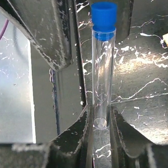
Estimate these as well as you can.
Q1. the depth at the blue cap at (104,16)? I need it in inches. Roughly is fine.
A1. 4 inches

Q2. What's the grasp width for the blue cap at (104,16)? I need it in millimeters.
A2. 12 millimeters

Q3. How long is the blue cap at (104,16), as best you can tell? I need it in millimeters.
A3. 19 millimeters

